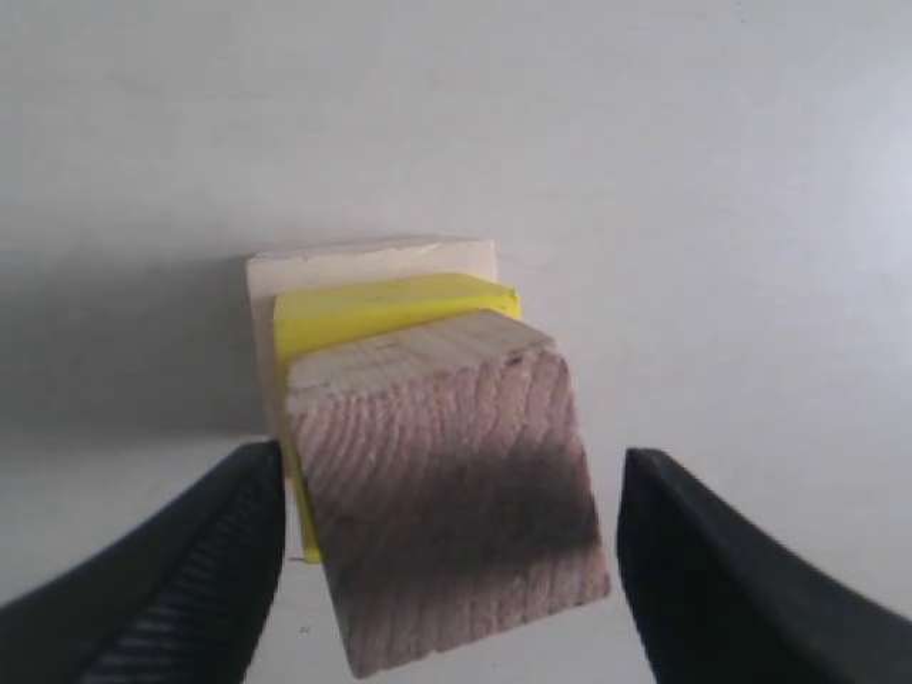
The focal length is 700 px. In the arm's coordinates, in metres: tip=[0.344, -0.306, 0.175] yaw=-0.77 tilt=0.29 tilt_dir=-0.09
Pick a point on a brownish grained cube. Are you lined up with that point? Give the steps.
Brownish grained cube: at (442, 452)
Going straight down, the gripper lands at: (463, 497)
Offset right in the image ≈ -0.004 m
Offset up in the image ≈ 0.009 m
Image right, in the arm's axes = (cos(yaw), sin(yaw)) = (cos(-0.77), sin(-0.77)) = (0.718, -0.696)
Image up, in the arm's axes = (-sin(yaw), cos(yaw)) = (0.696, 0.718)
Move = offset right × image right + offset up × image up = -0.004 × (0.718, -0.696) + 0.009 × (0.696, 0.718) = (0.003, 0.009) m
Goal = tip + move = (0.344, -0.306) + (0.003, 0.009) = (0.347, -0.297) m
Distance to move = √(0.003² + 0.009²) = 0.009 m
Lined up (within 0.02 m)? 0.009 < 0.02, so yes
